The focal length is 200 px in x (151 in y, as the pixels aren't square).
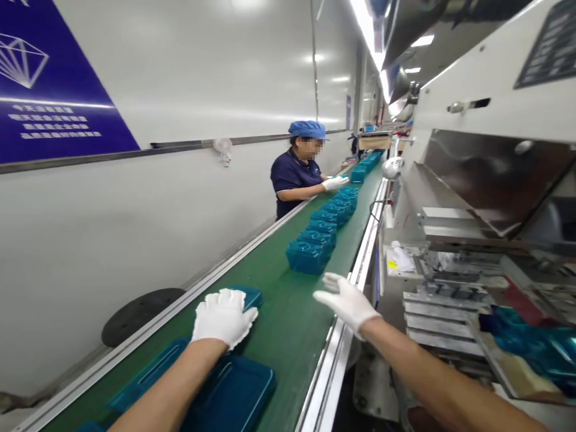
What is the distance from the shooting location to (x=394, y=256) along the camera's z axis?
53.2 cm

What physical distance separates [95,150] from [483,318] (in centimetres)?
155.2

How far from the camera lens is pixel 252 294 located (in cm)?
50.0

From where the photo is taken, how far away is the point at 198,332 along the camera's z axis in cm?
37.3

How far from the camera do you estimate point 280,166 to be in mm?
1197

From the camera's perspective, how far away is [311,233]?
610 mm

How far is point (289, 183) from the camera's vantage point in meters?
1.19

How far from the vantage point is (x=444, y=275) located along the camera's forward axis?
0.44 m

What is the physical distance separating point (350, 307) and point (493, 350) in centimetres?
22.2

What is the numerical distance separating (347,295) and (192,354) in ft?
0.86

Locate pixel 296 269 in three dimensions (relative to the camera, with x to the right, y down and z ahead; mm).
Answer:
(30, 212, 601)

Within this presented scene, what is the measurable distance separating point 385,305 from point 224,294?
444 millimetres

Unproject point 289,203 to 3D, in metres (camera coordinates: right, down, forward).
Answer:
(0.019, -0.109, 1.400)

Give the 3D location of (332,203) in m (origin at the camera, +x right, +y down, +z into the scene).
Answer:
(0.196, -0.070, 0.845)

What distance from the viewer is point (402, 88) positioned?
1.69m

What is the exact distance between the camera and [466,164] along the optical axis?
0.31 meters
